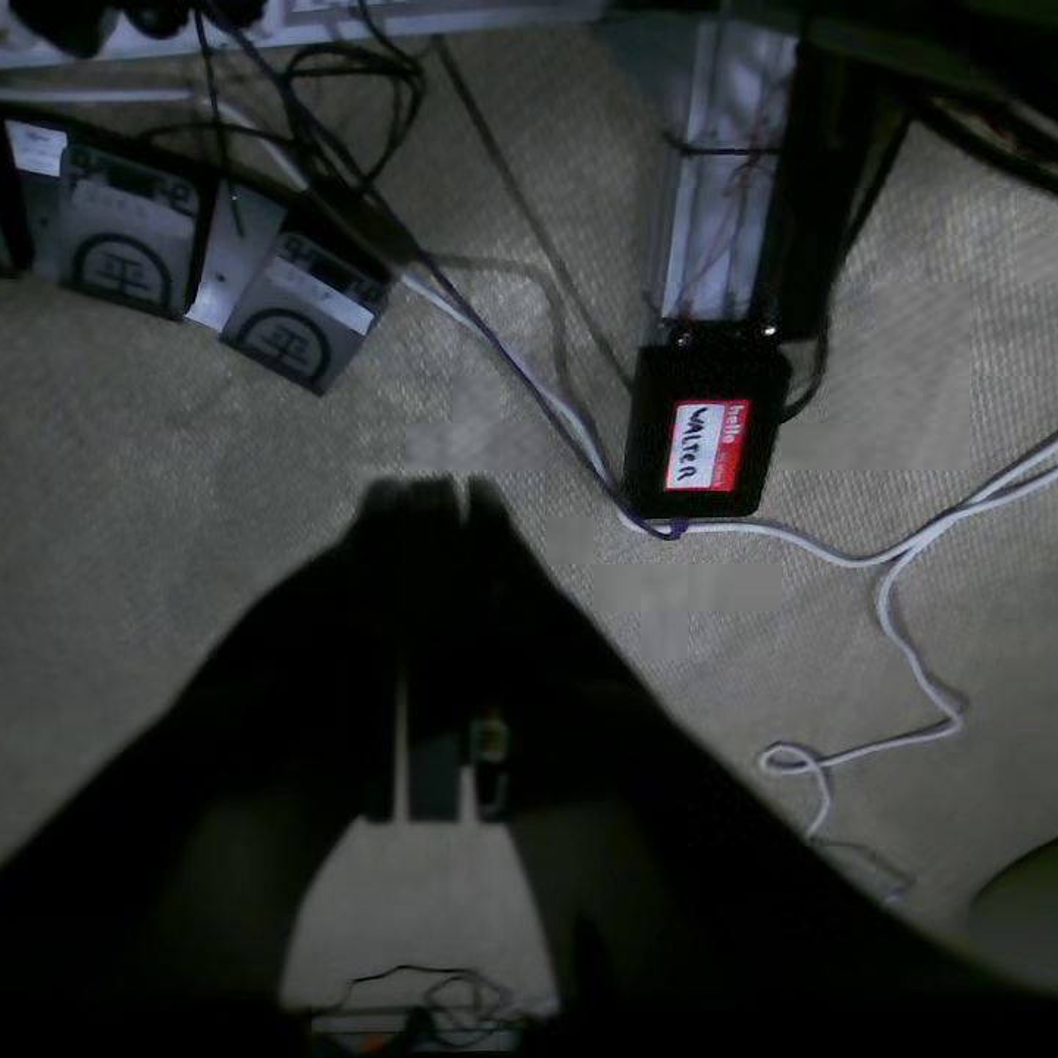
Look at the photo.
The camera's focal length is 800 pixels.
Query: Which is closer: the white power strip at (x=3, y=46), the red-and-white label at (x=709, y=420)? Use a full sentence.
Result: In this photo, of the white power strip at (x=3, y=46) and the red-and-white label at (x=709, y=420), the one closer to the camera is the white power strip.
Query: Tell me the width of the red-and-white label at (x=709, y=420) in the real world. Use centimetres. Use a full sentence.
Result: The estimated width of the red-and-white label at (x=709, y=420) is 5.4 cm.
